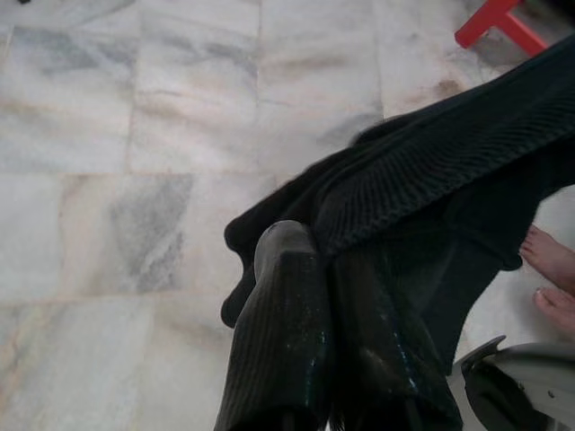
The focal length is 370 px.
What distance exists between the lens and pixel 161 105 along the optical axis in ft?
2.60

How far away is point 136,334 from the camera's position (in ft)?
2.12

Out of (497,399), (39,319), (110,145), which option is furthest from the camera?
(110,145)

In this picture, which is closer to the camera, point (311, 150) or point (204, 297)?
point (204, 297)

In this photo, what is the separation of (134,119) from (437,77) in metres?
0.79

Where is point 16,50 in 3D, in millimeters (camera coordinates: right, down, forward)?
(-601, -359, 777)

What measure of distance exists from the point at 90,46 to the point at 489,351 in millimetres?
955

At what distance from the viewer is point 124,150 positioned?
2.440 ft

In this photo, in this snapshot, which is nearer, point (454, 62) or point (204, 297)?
point (204, 297)

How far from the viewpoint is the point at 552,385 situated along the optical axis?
31.3 cm

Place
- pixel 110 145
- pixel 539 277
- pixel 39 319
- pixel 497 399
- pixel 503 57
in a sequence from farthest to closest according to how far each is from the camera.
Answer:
pixel 503 57, pixel 539 277, pixel 110 145, pixel 39 319, pixel 497 399

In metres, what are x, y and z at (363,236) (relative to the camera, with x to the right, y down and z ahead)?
(0.014, 0.004, 0.071)

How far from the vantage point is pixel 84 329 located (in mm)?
631

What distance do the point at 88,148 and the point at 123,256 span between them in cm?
24.0

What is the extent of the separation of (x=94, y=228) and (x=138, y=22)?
0.51 metres

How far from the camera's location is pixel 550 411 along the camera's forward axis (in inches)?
12.77

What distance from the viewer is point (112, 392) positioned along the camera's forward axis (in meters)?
0.61

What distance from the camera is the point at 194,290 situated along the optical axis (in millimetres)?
692

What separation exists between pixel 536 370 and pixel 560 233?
79.5cm

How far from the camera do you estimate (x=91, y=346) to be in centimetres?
62.7

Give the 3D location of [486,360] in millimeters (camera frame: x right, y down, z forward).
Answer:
(207, 155, 388)

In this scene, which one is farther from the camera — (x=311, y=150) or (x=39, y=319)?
(x=311, y=150)

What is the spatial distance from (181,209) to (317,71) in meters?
0.49
